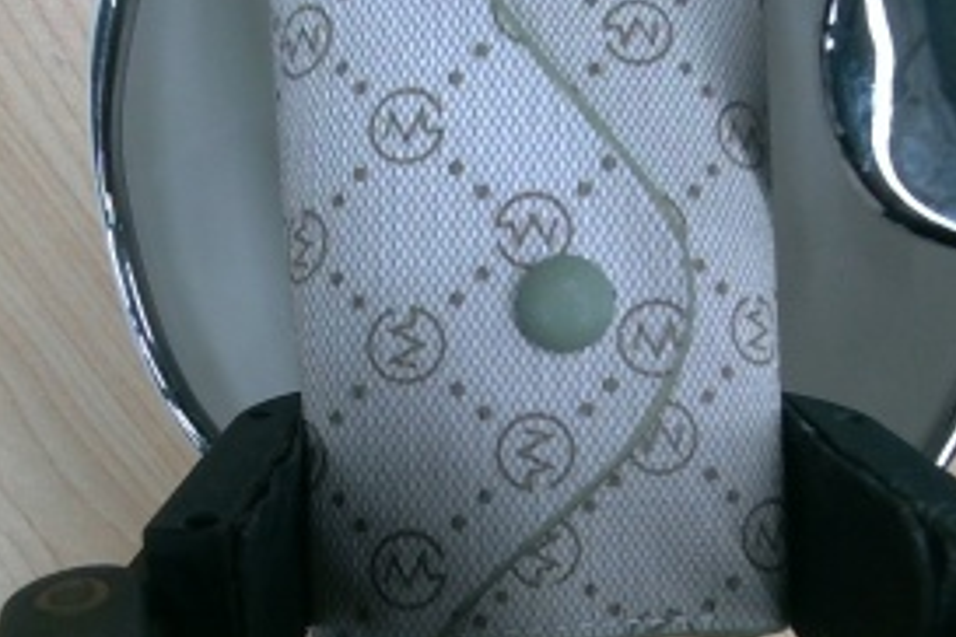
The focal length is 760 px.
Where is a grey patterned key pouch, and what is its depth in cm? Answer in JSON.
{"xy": [523, 141], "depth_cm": 8.2}
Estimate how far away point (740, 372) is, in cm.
8.6
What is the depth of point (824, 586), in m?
0.082
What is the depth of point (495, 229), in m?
0.083
